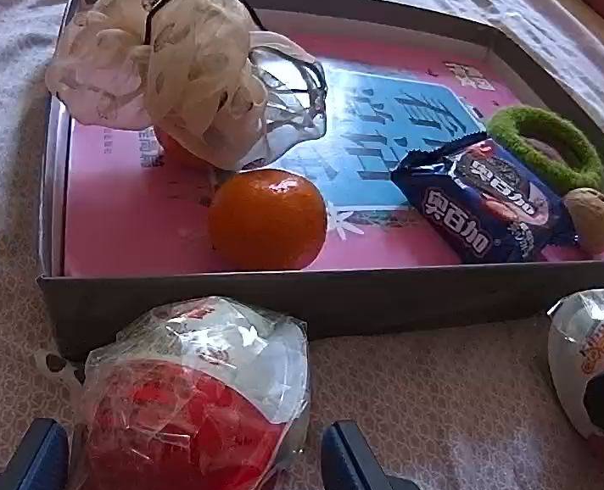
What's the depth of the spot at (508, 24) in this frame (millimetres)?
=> ~475 mm
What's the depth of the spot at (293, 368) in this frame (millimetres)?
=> ~110 mm
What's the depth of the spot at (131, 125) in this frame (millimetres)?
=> ~154 mm
